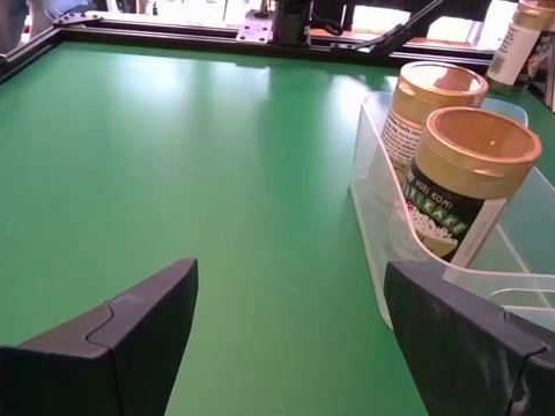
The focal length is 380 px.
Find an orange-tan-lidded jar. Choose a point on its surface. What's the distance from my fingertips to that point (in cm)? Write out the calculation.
Where the fingertips would meet: at (292, 277), depth: about 11.0 cm
Orange-tan-lidded jar: at (448, 190), depth: about 18.9 cm
Forward = object depth - fingertip depth = 18.9 - 11.0 = 7.9 cm
Right of the fingertips: about 8.6 cm
Down from the fingertips: about -3.0 cm
Total distance = sqrt(forward^2 + right^2 + down^2) = sqrt(7.9^2 + 8.6^2 + (-3.0)^2) = 12.1 cm
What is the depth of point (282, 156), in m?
0.373
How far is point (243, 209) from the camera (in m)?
0.311
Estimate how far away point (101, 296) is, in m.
0.241
